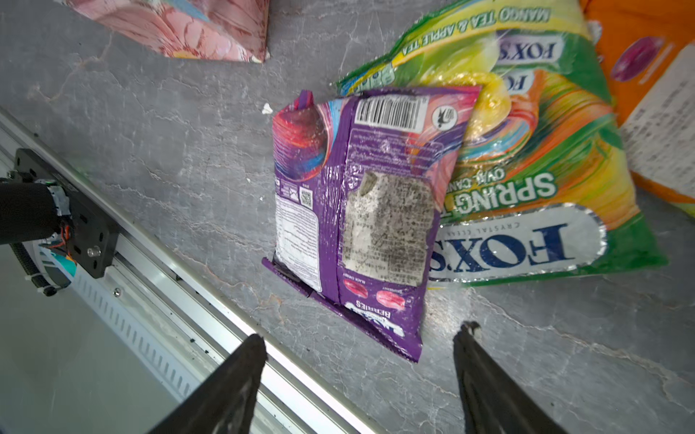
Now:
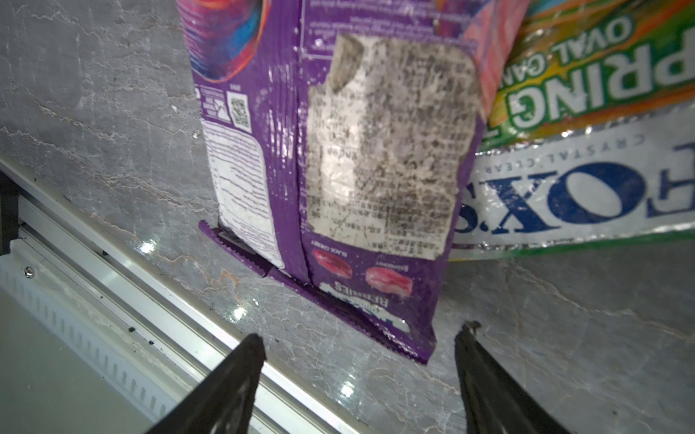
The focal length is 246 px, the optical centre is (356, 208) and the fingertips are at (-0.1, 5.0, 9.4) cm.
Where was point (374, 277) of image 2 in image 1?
[381, 297]
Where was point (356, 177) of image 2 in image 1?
[371, 238]
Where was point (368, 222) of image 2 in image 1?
[378, 263]
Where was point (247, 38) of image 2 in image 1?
[316, 164]
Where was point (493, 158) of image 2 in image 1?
[450, 228]
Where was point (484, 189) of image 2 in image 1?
[447, 245]
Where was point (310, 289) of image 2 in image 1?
[338, 307]
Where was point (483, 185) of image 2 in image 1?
[446, 242]
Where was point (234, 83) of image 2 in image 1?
[305, 183]
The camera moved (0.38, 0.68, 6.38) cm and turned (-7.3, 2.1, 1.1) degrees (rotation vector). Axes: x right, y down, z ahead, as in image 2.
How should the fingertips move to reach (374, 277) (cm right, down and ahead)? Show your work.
Same point in image 1: (381, 297)
Lens distortion: small, but non-square pixels can throw off triangulation
Depth: about 9.2 cm
Right of the camera: about 0.7 cm
Down from the camera: about 2.4 cm
From the fingertips = (right, down, depth) - fingertips = (0.7, 2.4, 9.2) - (-0.1, 5.0, 9.4) = (0.8, -2.6, -0.2) cm
Between the fingers? no
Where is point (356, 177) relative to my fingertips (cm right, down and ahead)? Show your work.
Same point in image 1: (371, 238)
Lens distortion: small, but non-square pixels can throw off triangulation
Depth: about 7.6 cm
Right of the camera = (x - centre x) * depth / focal length = (356 - 356) * 7.6 / 246 = 0.0 cm
Down from the camera = (y - centre y) * depth / focal length = (177 - 208) * 7.6 / 246 = -1.0 cm
From the fingertips = (right, down, depth) - fingertips = (0.0, -1.0, 7.6) - (-0.1, 5.0, 9.4) = (0.1, -6.0, -1.8) cm
Between the fingers? no
